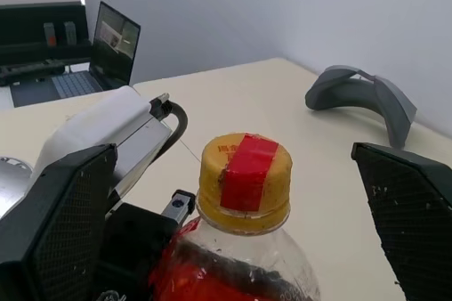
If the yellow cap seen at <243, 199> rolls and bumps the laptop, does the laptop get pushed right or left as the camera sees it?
Left

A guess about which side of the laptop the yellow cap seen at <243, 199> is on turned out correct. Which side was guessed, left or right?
Right

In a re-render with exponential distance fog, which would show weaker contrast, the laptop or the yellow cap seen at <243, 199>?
The laptop

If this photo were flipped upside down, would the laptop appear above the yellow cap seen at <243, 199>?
No

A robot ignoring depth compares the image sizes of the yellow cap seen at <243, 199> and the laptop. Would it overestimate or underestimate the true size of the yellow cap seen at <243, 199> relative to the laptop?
Overestimate

